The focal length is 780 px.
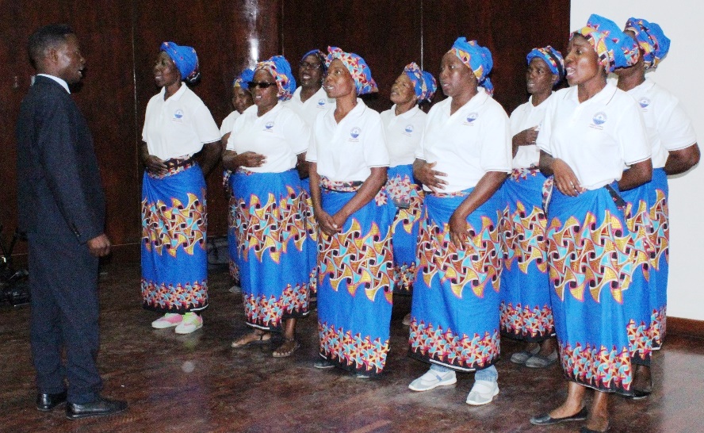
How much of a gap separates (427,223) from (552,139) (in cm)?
81

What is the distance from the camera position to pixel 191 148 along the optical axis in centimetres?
513

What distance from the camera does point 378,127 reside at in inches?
161

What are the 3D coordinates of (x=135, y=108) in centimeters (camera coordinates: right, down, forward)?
(-218, -109, 784)

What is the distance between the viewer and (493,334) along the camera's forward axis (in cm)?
397

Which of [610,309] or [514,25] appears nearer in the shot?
[610,309]

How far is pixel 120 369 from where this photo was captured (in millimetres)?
4477

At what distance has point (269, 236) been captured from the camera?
4742mm

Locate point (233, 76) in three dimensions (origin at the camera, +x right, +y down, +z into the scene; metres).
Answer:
(-1.27, -1.50, 8.32)

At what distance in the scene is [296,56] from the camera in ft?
27.2

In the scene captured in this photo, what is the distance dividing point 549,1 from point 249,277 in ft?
9.56

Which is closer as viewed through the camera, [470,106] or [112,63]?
[470,106]

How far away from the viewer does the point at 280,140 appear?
4660 mm

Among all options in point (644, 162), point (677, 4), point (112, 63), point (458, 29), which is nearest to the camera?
point (644, 162)

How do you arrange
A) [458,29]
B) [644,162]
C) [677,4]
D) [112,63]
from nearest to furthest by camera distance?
[644,162] < [677,4] < [458,29] < [112,63]

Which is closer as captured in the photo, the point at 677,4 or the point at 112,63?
the point at 677,4

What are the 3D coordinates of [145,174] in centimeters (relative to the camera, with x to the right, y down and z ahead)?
(-141, -28, 530)

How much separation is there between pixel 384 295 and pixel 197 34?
191 inches

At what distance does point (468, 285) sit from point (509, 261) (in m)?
0.82

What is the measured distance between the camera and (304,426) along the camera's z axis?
3.60 metres

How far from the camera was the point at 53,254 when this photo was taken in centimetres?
355

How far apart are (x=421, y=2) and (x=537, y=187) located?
2.85 m

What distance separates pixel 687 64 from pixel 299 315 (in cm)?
295
